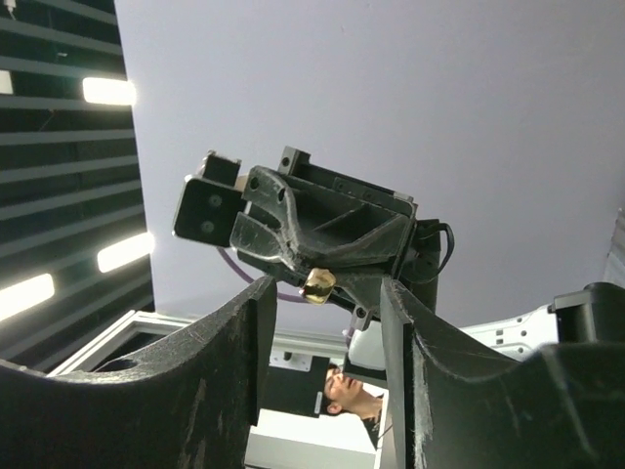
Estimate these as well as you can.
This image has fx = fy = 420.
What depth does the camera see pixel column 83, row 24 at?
7.1ft
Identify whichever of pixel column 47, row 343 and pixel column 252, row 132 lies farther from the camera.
Pixel column 47, row 343
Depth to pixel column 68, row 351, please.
7.5ft
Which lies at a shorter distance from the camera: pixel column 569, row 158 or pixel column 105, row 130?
Pixel column 569, row 158
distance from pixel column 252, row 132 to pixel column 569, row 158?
1.7ft
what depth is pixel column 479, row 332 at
1.6ft
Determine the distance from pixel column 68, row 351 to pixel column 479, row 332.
7.8ft
